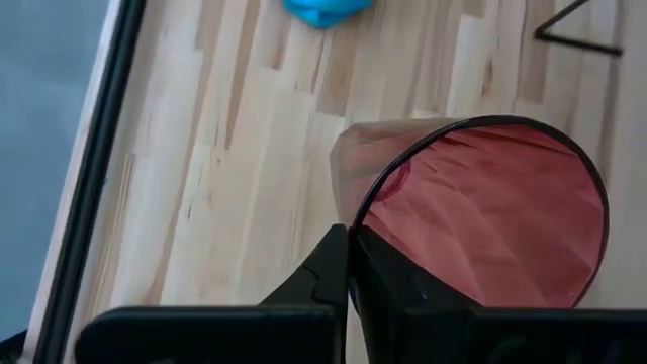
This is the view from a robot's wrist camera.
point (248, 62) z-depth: 420 millimetres
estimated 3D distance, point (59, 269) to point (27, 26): 1373 millimetres
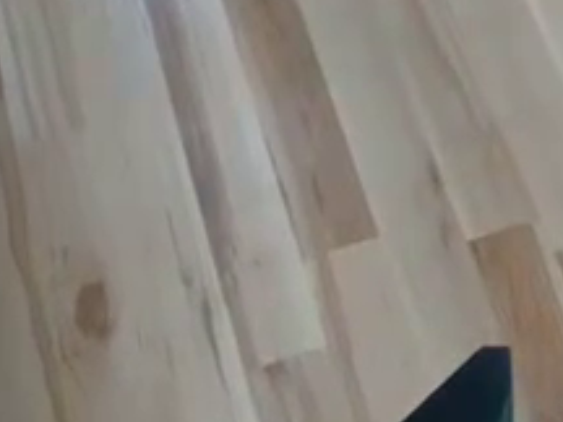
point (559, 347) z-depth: 431 millimetres
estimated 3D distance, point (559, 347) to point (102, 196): 264 millimetres
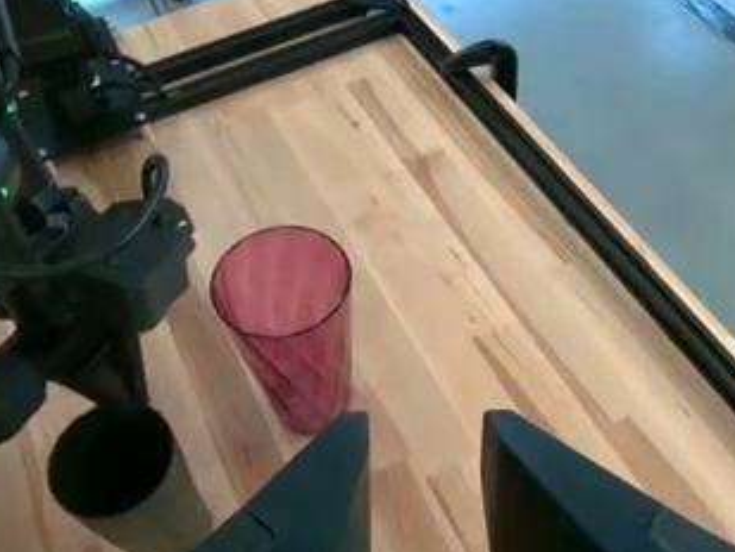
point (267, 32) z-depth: 905 millimetres
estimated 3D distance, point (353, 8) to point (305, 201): 296 millimetres
